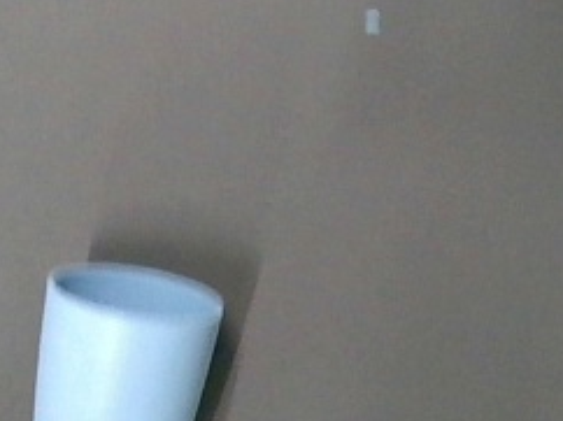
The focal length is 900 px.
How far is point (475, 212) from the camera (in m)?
0.45
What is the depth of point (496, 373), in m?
0.45
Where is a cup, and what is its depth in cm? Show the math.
Pixel: (117, 398)
Edges: (35, 394), (199, 416)
Apparent size = √((199 - 35)² + (416 - 394)²) = 165 px
Actual size ≈ 7.3 cm
Distance = focal length · actual size / apparent size = 900 · 7.3 / 165 = 39.8 cm
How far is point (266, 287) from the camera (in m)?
0.44
